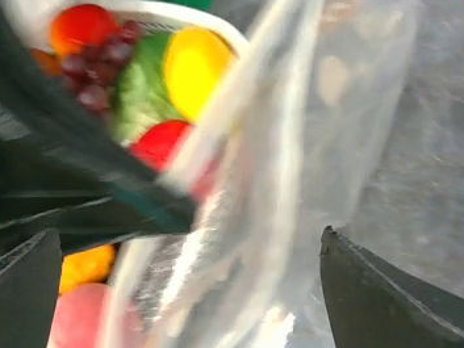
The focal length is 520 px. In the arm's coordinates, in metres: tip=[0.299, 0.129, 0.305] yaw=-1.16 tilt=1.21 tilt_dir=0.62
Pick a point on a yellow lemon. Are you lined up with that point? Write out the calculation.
Yellow lemon: pixel (196, 58)
Where the gripper would land, going straight down: (381, 292)
Gap right in the picture ≈ -0.088 m
Gap up in the picture ≈ 0.163 m
Picture right, in the arm's axes = (cos(yaw), sin(yaw)) = (cos(-1.16), sin(-1.16)) = (0.399, -0.917)
Picture up, in the arm's axes = (-sin(yaw), cos(yaw)) = (0.917, 0.399)
Move = gap right × picture right + gap up × picture up = -0.088 × (0.399, -0.917) + 0.163 × (0.917, 0.399) = (0.114, 0.146) m
Goal = tip + move = (0.299, 0.129) + (0.114, 0.146) = (0.413, 0.275) m
Distance to move = √(0.114² + 0.146²) = 0.185 m
Lined up (within 0.02 m)? 0.185 ≥ 0.02, so no
